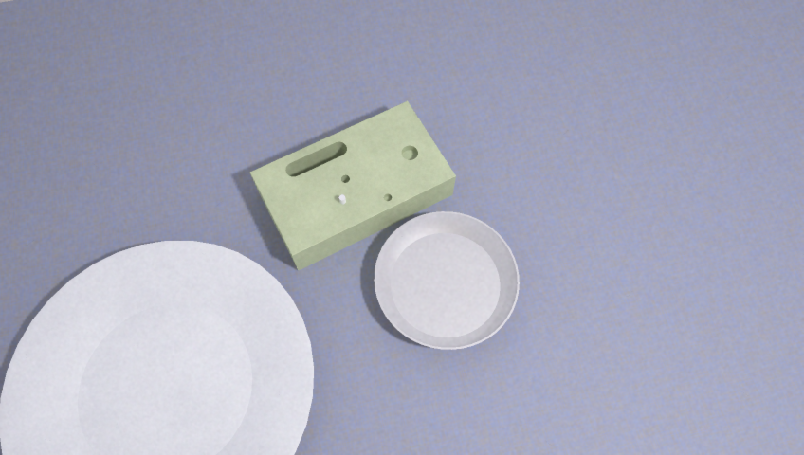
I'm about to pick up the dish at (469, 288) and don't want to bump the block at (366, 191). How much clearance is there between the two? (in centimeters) 1.1cm
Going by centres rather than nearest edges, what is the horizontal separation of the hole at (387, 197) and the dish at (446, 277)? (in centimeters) 7.6cm
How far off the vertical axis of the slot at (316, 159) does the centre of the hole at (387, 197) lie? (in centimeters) 6.7cm
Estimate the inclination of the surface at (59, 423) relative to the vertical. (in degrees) 70°
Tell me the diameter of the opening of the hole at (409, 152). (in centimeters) 1.4cm
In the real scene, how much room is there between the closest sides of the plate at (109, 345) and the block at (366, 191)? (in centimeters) 1.9cm
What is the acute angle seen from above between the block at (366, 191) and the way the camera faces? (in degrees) 60°
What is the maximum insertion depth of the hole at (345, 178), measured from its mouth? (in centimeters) 0.9cm
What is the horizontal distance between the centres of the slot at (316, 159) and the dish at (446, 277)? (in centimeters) 14.1cm
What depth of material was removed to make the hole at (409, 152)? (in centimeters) 0.7cm
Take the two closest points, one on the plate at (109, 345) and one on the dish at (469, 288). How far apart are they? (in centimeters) 5.8cm
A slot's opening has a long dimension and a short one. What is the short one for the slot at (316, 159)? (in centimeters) 1.3cm
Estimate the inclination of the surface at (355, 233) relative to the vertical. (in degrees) 0°
